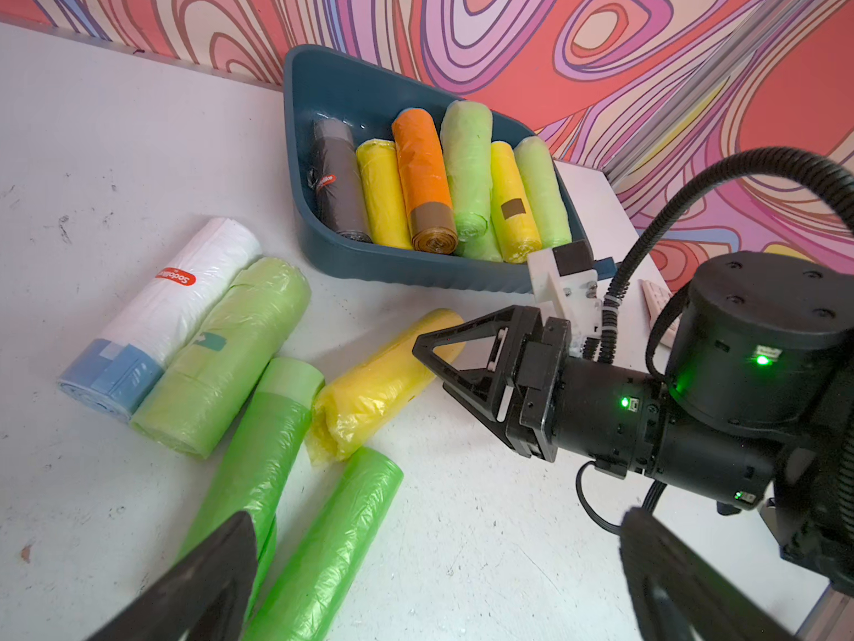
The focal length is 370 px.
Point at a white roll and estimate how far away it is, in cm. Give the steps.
Position in the image: (178, 297)
Opposite edges: (137, 295), (189, 337)
Span in the image = √((189 − 137)² + (337 − 295)²) = 67 px
True span ≈ 4.1 cm
Depth = focal length × true span / span in the image = 370 × 4.1 / 67 = 22.6 cm
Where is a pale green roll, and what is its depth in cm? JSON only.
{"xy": [230, 353], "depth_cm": 23.8}
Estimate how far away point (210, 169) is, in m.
0.348
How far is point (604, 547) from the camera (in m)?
0.359
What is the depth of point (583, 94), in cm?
62.3
